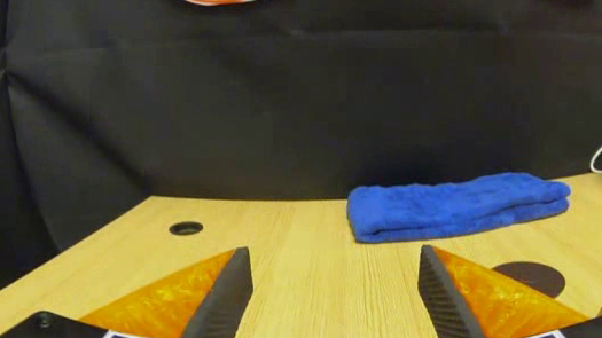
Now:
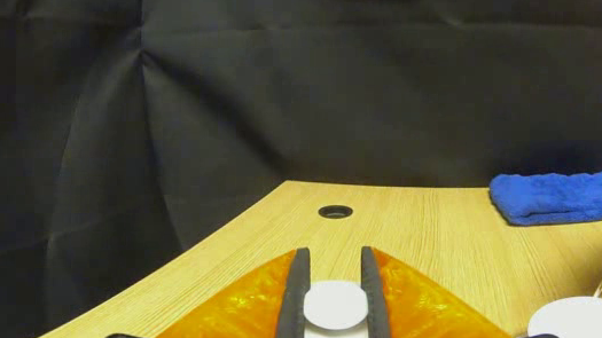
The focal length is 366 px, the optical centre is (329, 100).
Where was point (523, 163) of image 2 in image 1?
[384, 173]
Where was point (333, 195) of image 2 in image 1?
[189, 211]
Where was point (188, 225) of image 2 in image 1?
[61, 240]
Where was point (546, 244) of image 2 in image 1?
[390, 264]
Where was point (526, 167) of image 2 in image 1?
[388, 178]
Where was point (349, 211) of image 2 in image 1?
[199, 228]
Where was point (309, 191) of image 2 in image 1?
[168, 207]
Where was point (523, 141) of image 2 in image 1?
[378, 152]
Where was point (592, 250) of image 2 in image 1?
hidden
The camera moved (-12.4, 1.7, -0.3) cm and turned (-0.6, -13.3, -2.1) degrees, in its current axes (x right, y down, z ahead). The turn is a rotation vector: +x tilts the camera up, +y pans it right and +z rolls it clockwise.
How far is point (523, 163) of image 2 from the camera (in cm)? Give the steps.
Match in image 1: (384, 173)
Lens distortion: too large to triangulate
Estimated depth ≈ 58.7 cm
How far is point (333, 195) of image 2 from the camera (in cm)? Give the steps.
Match in image 1: (189, 211)
Lens distortion: too large to triangulate
Estimated depth ≈ 65.3 cm
